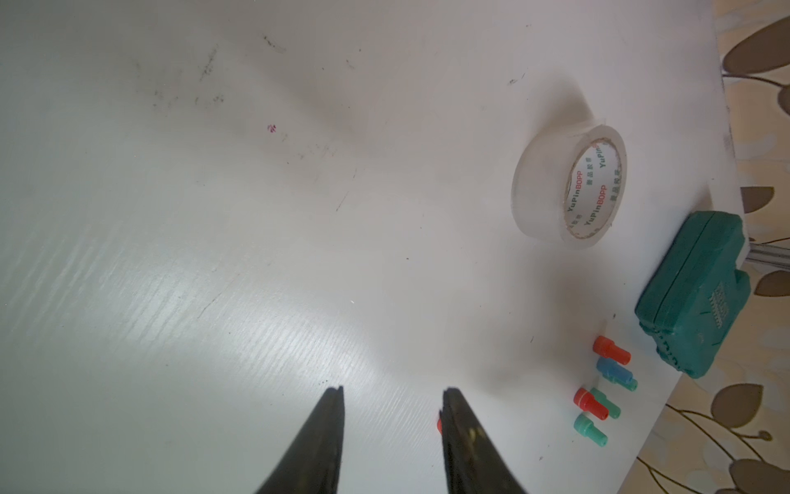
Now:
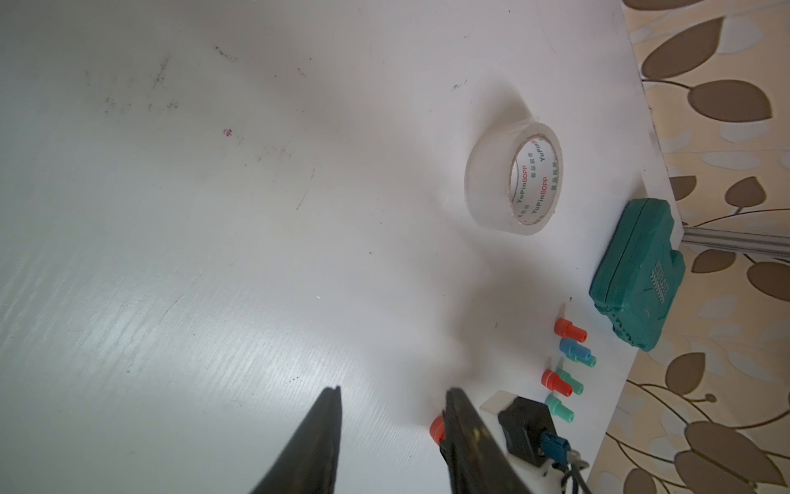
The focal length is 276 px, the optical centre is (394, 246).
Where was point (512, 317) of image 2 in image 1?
[550, 332]
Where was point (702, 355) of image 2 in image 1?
[759, 387]
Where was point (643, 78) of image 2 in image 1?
[724, 73]
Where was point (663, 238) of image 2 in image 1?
[730, 258]
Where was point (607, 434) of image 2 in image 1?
[638, 458]
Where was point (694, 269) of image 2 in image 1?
[757, 291]
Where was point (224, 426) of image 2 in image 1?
[254, 424]
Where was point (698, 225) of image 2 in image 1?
[767, 242]
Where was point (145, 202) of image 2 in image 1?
[188, 199]
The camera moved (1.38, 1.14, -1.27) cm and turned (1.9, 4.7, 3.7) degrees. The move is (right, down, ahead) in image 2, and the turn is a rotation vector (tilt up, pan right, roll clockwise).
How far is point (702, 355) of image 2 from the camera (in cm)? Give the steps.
Match in image 1: (759, 387)
Lens distortion: small, but non-square pixels can throw off triangulation
Estimated depth ≈ 65.3 cm
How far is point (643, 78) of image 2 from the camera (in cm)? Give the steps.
Match in image 1: (724, 73)
Lens distortion: small, but non-square pixels can throw off triangulation
Estimated depth ≈ 46.1 cm
